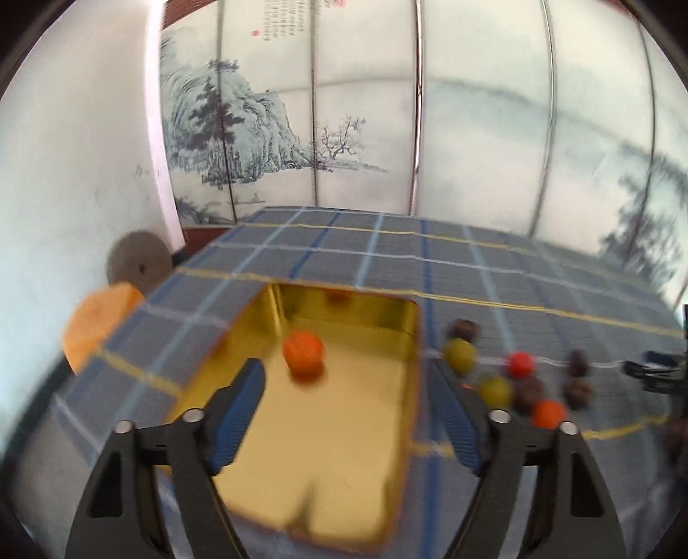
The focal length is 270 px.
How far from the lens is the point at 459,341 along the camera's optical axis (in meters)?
0.245

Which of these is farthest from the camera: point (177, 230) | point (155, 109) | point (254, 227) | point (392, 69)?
point (177, 230)

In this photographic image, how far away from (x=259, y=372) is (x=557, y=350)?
357 mm

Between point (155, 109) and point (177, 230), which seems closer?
point (155, 109)

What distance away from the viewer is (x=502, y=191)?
78.3 cm

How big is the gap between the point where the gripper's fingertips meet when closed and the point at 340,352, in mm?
153

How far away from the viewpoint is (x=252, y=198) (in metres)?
1.264

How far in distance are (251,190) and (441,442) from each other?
53.38 inches

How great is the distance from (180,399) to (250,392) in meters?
0.131

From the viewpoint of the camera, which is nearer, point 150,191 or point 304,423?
point 304,423

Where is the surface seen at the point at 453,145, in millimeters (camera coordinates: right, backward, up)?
(369, -748, 496)

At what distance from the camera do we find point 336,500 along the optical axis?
154mm

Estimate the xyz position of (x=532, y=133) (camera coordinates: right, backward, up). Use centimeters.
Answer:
(65.1, -62.1, 54.8)

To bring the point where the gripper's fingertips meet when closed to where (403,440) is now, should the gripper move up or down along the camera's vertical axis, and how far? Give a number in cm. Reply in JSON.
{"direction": "down", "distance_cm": 8.0}

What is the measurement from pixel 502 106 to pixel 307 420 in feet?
3.300

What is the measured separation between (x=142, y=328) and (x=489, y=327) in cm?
48.0

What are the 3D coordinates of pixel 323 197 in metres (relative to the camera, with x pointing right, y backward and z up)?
(-0.100, -1.156, 0.433)

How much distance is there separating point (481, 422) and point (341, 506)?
0.153m

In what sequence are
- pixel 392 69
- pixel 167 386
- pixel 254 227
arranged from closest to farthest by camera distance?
pixel 167 386 → pixel 254 227 → pixel 392 69

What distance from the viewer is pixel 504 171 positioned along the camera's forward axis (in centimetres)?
73.9

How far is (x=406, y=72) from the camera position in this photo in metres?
0.652

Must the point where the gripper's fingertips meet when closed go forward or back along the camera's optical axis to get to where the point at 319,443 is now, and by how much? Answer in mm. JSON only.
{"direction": "forward", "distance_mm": 66}

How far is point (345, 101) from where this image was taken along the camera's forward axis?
0.848 meters

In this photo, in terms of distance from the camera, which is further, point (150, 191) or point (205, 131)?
point (150, 191)

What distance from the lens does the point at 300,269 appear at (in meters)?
0.421

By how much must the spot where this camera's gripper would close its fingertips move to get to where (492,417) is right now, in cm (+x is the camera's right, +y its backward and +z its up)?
(4.6, 6.4, -0.5)

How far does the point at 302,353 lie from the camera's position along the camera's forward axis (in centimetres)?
24.3
